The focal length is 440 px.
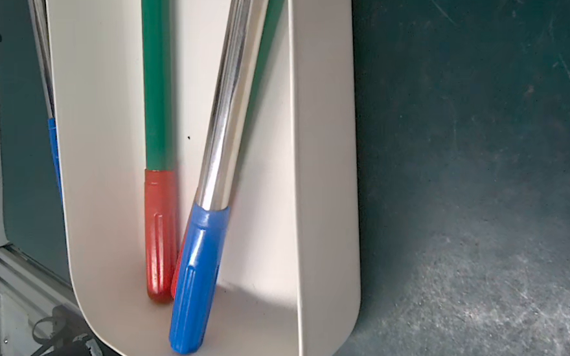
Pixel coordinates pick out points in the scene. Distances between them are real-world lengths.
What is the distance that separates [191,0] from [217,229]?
0.181 metres

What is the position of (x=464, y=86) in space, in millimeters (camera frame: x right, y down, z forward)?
(99, -48, 235)

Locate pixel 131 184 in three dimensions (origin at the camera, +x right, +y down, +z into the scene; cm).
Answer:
(-14.1, 0.4, 40.9)

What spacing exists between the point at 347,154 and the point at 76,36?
0.253m

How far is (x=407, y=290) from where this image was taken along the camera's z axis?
10.70 inches

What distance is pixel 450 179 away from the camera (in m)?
0.246

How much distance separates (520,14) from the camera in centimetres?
21.4

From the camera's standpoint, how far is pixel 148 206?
1.250 ft

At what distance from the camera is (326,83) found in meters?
0.232

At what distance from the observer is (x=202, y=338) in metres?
0.334

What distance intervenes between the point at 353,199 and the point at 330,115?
2.21 inches

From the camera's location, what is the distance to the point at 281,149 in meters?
0.319

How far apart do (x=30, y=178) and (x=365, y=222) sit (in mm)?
504

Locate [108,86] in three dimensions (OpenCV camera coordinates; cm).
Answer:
(-15.5, -7.7, 38.5)

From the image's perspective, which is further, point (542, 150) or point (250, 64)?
point (250, 64)

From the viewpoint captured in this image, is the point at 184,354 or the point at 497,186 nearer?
the point at 497,186

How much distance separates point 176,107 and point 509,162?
268 mm

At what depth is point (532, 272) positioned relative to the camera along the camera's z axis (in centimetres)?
22.6

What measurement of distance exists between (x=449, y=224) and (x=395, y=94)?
0.078 m

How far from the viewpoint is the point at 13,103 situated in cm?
60.8

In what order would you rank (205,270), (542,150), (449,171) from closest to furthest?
(542,150) → (449,171) → (205,270)

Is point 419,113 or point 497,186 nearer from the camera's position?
point 497,186

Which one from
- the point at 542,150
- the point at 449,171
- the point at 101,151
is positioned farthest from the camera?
the point at 101,151
